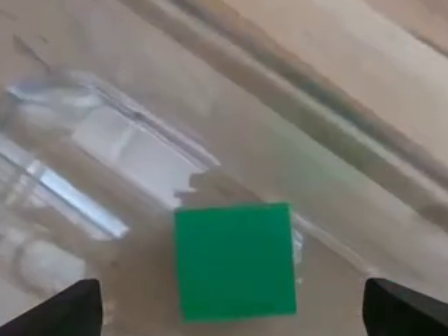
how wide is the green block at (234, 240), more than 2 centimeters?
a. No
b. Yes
b
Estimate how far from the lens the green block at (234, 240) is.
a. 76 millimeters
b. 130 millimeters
b
